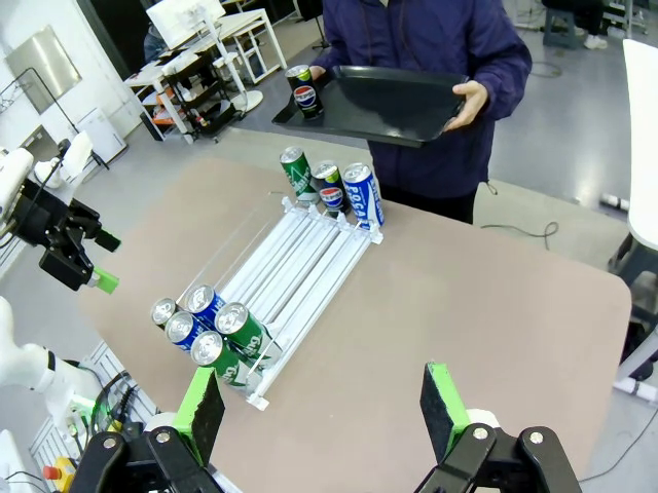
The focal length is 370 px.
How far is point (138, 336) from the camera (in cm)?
84.0
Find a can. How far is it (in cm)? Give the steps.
Pixel: (357, 179)
Endpoints: (349, 199), (377, 191)
Span in the image = √((377 − 349)² + (199 − 191)²) = 29 px
Physical span ≈ 5.0 cm
Depth = focal length × physical span ÷ span in the image = 370 × 5.0 ÷ 29 = 63.8 cm
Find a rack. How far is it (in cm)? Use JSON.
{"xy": [295, 257], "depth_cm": 77.8}
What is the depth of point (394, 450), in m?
0.477
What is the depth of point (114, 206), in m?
2.749
